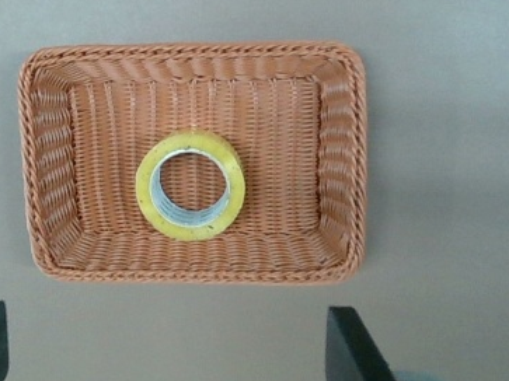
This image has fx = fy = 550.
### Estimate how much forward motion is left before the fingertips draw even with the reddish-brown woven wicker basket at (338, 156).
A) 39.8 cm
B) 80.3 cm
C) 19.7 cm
A

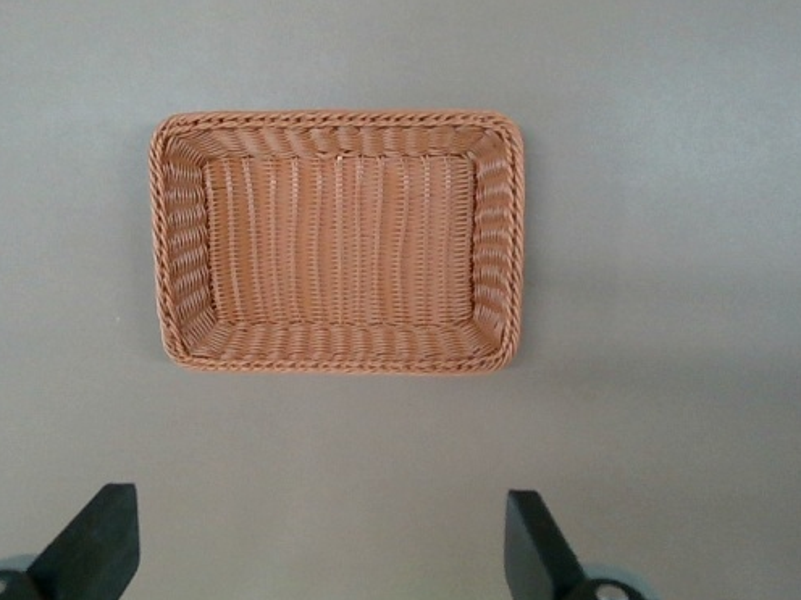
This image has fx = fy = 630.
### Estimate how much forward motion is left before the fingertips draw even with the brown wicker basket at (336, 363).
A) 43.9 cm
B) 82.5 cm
A

